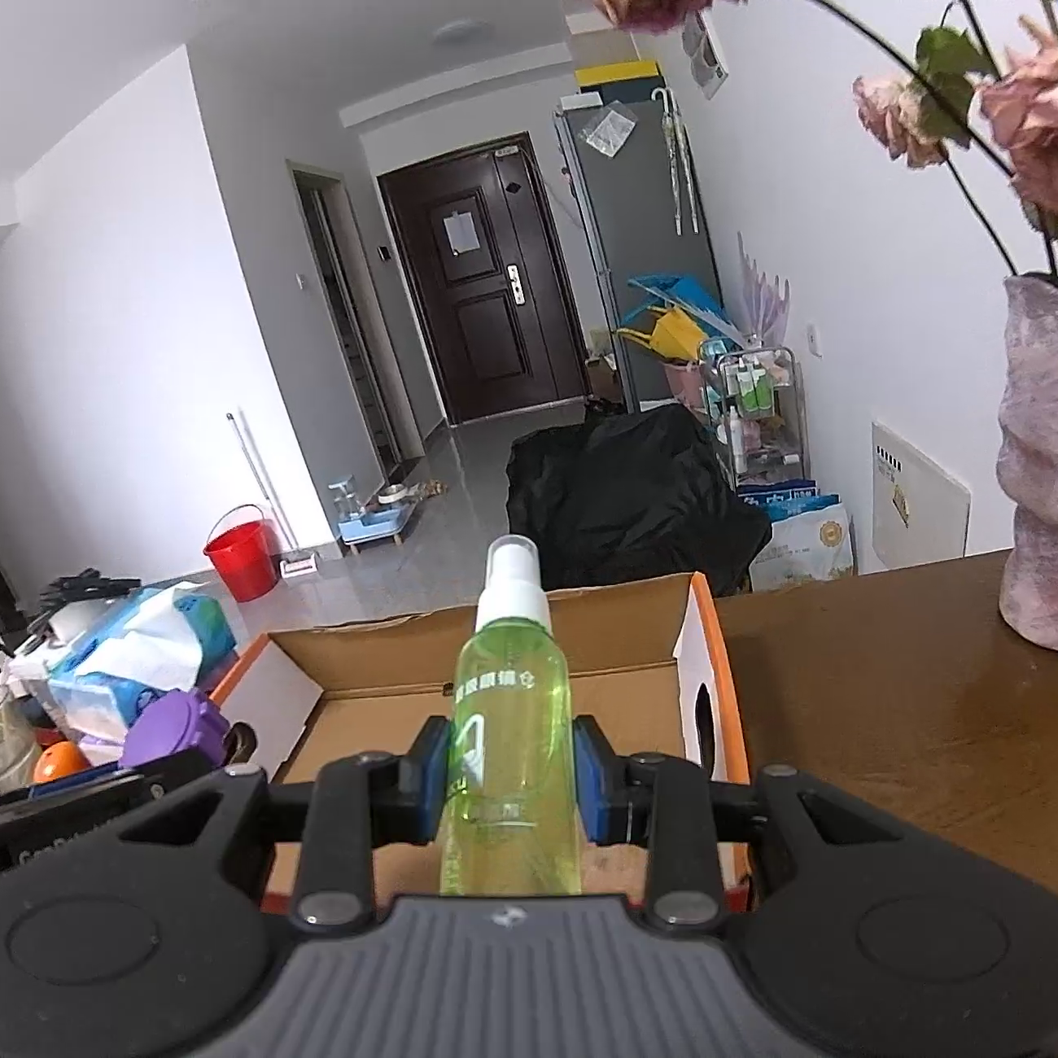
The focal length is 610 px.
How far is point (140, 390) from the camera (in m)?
2.46
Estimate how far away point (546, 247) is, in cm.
394.0
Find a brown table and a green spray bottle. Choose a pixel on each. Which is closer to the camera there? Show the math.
Brown table: at (957, 733), depth ≈ 27.4 cm
Green spray bottle: at (513, 725), depth ≈ 12.7 cm
Depths: 12.7 < 27.4
Answer: green spray bottle
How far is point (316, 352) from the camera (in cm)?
283.7
